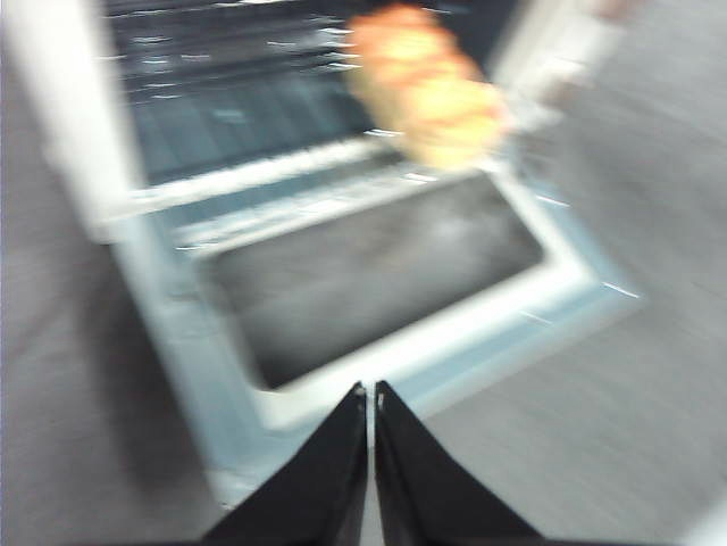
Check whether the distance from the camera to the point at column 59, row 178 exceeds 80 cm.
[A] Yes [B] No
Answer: B
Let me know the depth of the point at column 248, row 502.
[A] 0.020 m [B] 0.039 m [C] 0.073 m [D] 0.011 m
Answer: C
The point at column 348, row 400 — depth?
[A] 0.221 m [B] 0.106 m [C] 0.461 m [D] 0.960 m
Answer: B
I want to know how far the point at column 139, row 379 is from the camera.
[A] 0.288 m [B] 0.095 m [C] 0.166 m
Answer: A
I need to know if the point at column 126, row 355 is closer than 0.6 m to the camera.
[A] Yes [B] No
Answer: A
